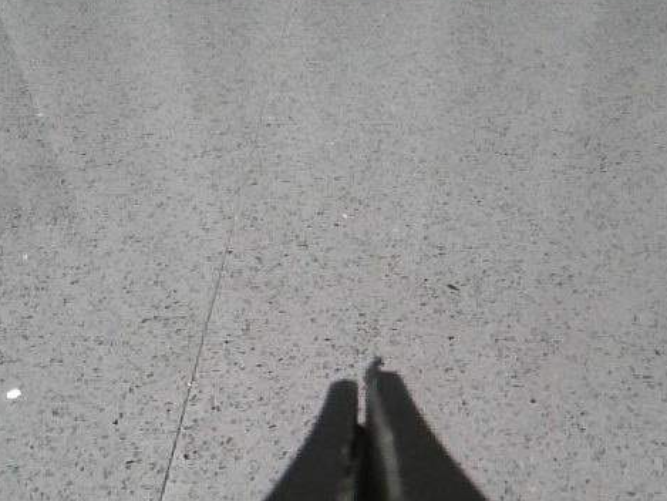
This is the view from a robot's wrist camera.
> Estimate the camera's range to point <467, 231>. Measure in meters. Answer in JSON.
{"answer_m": 0.390}
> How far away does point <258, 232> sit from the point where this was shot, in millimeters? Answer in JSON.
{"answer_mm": 396}
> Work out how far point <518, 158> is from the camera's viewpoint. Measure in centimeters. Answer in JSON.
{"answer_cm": 43.6}
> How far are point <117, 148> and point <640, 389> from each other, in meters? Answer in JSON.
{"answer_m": 0.339}
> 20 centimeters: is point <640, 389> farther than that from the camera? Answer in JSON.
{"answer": true}
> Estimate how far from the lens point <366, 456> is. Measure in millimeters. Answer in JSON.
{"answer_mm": 89}
